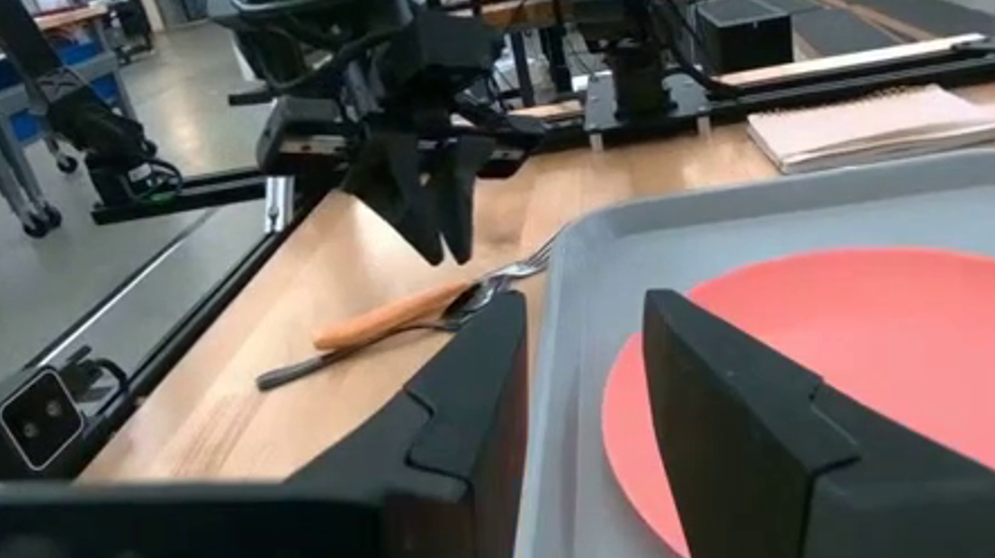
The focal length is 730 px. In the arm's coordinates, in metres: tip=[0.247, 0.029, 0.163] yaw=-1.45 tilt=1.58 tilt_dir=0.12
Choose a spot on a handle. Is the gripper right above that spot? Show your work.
Handle: pixel (365, 329)
Spot straight below the gripper: below the picture
Offset right in the picture ≈ -0.153 m
Offset up in the picture ≈ 0.328 m
Picture right, in the arm's axes = (cos(yaw), sin(yaw)) = (cos(-1.45), sin(-1.45)) = (0.121, -0.993)
Picture up, in the arm's axes = (-sin(yaw), cos(yaw)) = (0.993, 0.121)
Move = offset right · picture right + offset up · picture up = -0.153 · (0.121, -0.993) + 0.328 · (0.993, 0.121) = (0.307, 0.192) m
Target = tip + move = (0.247, 0.029) + (0.307, 0.192) = (0.554, 0.221) m
Distance to move = √(0.307² + 0.192²) = 0.362 m
Lined up (within 0.02 m)? 0.362 ≥ 0.02, so no
